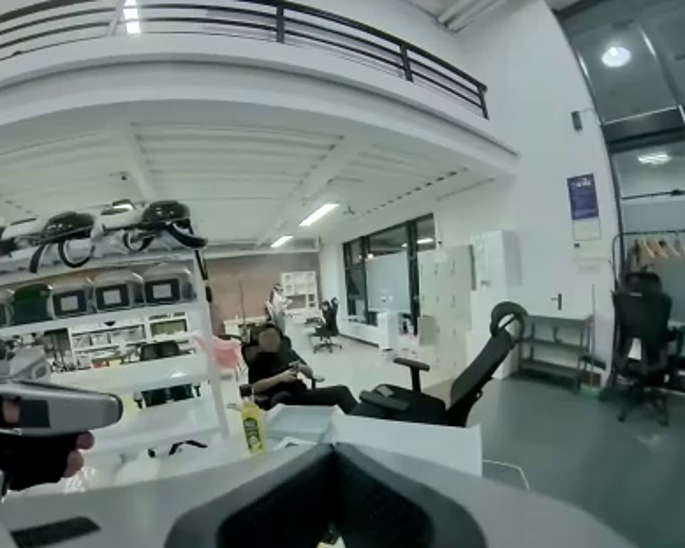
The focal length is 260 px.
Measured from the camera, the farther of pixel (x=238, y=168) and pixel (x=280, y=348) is pixel (x=238, y=168).
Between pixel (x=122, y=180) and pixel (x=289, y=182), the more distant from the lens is pixel (x=289, y=182).
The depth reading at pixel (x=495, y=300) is 8.9ft.
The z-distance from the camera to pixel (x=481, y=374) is 3.3ft.
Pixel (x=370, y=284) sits 19.8ft from the camera.
